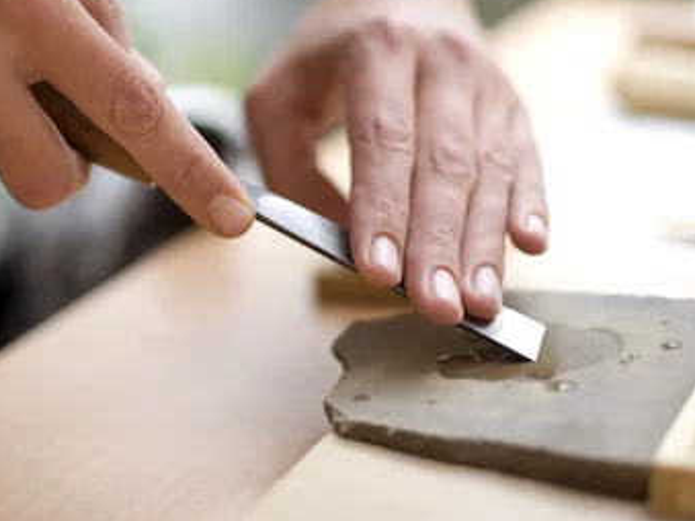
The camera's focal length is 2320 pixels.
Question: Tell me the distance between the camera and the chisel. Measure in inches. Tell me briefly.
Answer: The camera is separated from the chisel by 27.3 in.

